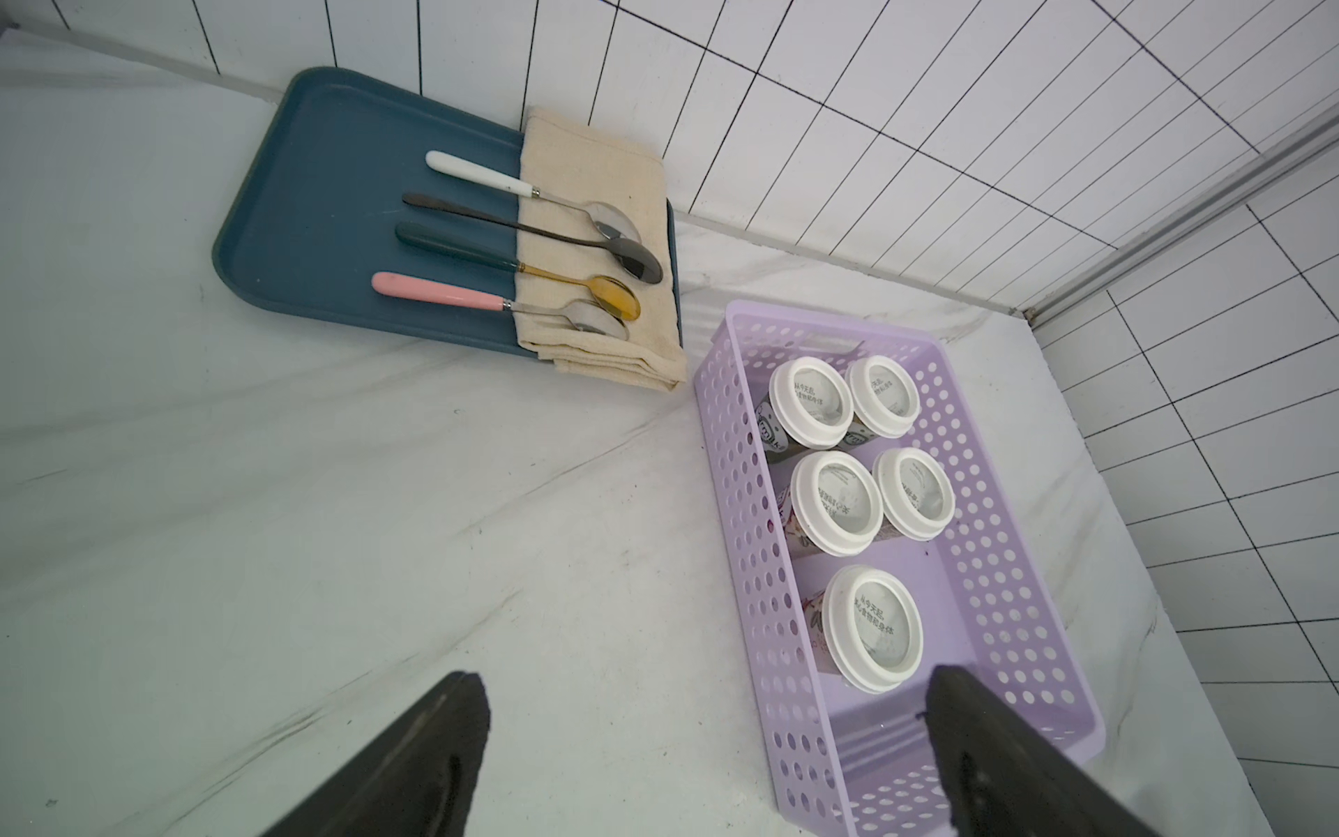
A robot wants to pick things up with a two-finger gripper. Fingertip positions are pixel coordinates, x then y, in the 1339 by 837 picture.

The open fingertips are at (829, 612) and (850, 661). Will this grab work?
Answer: No

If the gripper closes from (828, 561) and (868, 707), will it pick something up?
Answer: Yes

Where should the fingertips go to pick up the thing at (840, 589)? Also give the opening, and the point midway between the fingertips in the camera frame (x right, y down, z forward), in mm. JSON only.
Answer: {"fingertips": [[830, 557], [868, 711]], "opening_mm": 90, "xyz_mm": [106, 131, 314]}

